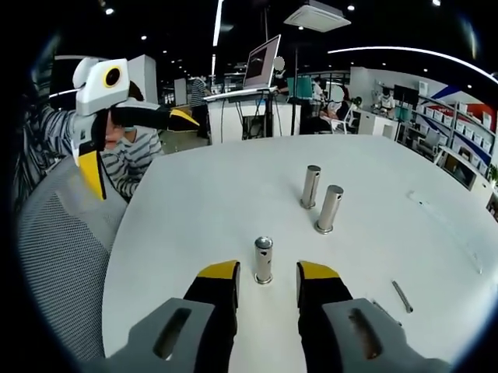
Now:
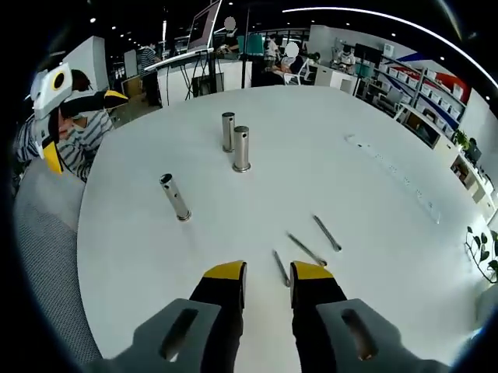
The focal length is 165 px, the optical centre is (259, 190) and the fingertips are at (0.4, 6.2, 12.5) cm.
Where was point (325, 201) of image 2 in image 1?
[403, 266]
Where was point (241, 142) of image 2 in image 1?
[333, 203]
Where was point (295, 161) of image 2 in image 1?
[372, 223]
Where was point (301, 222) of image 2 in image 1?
[382, 288]
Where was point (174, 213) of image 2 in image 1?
[254, 274]
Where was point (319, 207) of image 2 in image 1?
[397, 272]
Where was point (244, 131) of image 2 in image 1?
[339, 192]
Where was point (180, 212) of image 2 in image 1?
[264, 276]
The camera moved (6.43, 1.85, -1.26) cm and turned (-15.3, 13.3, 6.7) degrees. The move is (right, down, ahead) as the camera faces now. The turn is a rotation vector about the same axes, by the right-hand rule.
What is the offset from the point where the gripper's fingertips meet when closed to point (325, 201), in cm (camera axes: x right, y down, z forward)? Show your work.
Match in image 1: (403, 266)
Lens distortion: too large to triangulate
Depth by eye ≈ 20.6 cm
Right of the camera ≈ 8.8 cm
Down from the camera ≈ 1.5 cm
From the fingertips = (right, down, depth) - fingertips = (8.8, 1.5, 20.6) - (0.4, 6.2, 12.5) = (8.4, -4.7, 8.1) cm
Would closing now pinch that exact spot? no
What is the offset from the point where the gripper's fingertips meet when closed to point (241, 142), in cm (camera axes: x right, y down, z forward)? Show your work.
Match in image 1: (333, 203)
Lens distortion: too large to triangulate
Depth by eye ≈ 19.9 cm
Right of the camera ≈ -2.2 cm
Down from the camera ≈ -6.0 cm
From the fingertips = (right, down, depth) - fingertips = (-2.2, -6.0, 19.9) - (0.4, 6.2, 12.5) = (-2.6, -12.2, 7.4) cm
Would closing now pinch that exact spot? no
